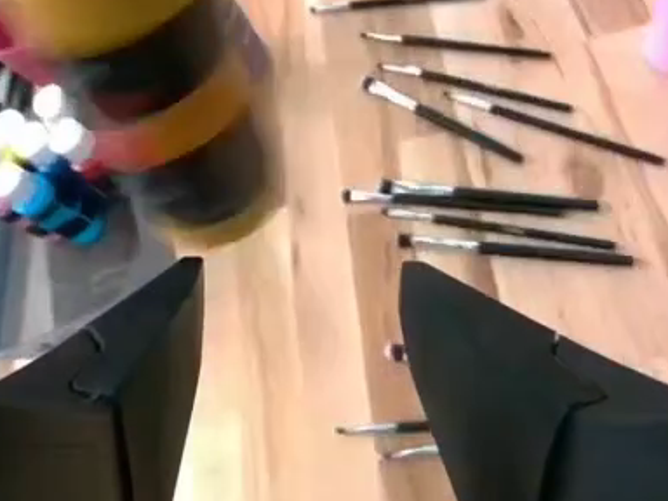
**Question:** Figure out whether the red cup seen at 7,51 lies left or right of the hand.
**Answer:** Left.

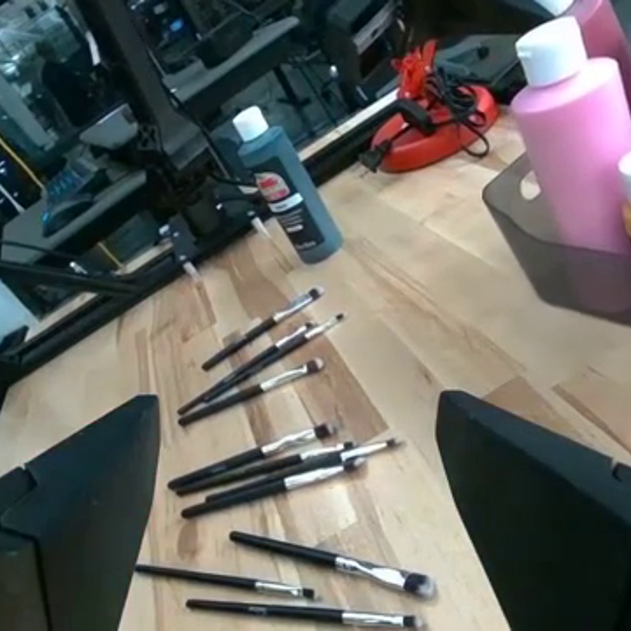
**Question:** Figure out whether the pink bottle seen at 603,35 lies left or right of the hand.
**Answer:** Right.

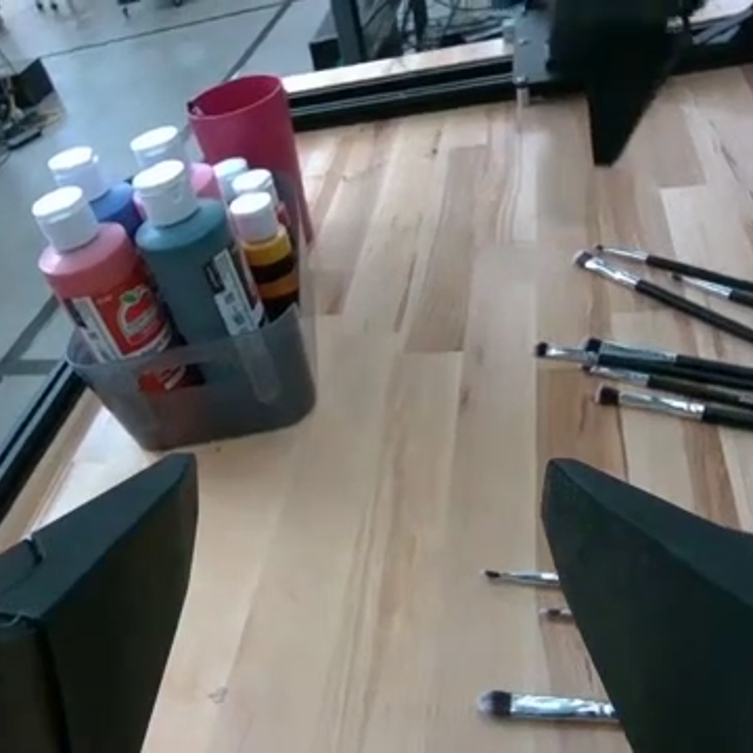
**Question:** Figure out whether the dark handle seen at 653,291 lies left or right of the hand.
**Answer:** Right.

